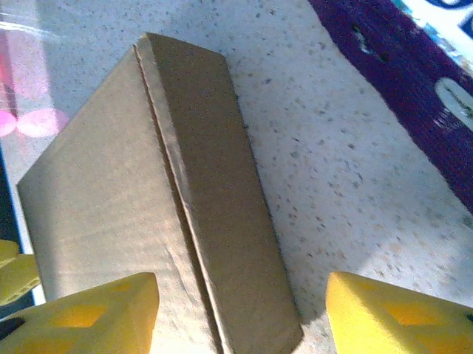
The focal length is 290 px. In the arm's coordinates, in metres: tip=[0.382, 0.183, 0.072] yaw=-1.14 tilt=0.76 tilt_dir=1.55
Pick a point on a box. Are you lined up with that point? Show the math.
Box: pixel (111, 185)
Going straight down, the gripper lands at: (323, 236)
Gap right in the picture ≈ -0.098 m
Gap up in the picture ≈ 0.022 m
Picture right, in the arm's axes = (cos(yaw), sin(yaw)) = (cos(-1.14), sin(-1.14)) = (0.418, -0.909)
Picture up, in the arm's axes = (-sin(yaw), cos(yaw)) = (0.909, 0.418)
Move = gap right × picture right + gap up × picture up = -0.098 × (0.418, -0.909) + 0.022 × (0.909, 0.418) = (-0.021, 0.098) m
Goal = tip + move = (0.382, 0.183) + (-0.021, 0.098) = (0.361, 0.281) m
Length of the move = √((-0.021)² + 0.098²) = 0.100 m
Lined up (within 0.02 m)? 0.100 ≥ 0.02, so no
